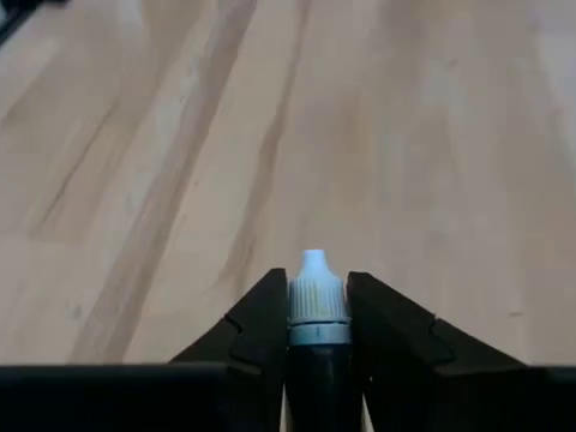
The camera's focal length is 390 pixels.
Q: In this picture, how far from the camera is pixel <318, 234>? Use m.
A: 0.211
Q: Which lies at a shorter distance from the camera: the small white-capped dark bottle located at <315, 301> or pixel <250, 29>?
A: small white-capped dark bottle located at <315, 301>
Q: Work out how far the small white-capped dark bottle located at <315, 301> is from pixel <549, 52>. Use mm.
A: 334
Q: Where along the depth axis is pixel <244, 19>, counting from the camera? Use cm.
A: 31.7
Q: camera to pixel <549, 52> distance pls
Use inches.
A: 12.3
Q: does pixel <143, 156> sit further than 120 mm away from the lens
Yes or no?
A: Yes
